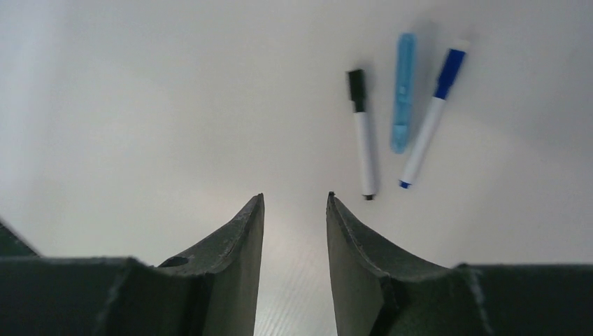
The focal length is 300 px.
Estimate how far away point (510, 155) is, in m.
0.211
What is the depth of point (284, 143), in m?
0.273
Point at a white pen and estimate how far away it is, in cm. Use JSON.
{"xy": [456, 56], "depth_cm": 20.6}
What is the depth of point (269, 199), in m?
0.285
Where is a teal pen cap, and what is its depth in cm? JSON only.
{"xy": [406, 45], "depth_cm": 21.0}
